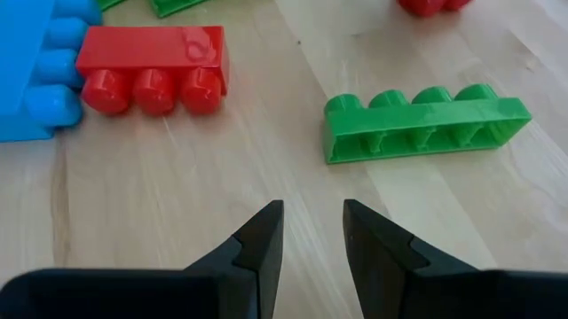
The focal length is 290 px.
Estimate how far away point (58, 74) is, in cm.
19.0
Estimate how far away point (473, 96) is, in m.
0.192
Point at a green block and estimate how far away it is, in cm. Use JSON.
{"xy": [438, 124], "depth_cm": 17.5}
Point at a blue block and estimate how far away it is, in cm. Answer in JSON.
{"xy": [44, 25], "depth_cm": 20.2}
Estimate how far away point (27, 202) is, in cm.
17.8
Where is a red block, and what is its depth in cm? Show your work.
Pixel: (158, 66)
Endpoints: (152, 27), (153, 114)
Size in pixels = sqrt((153 - 152)^2 + (114 - 27)^2) = 87 px
Physical size: about 6.2 cm
Distance from the camera = focal length * physical size / size in pixels = 290 * 6.2 / 87 = 20.7 cm
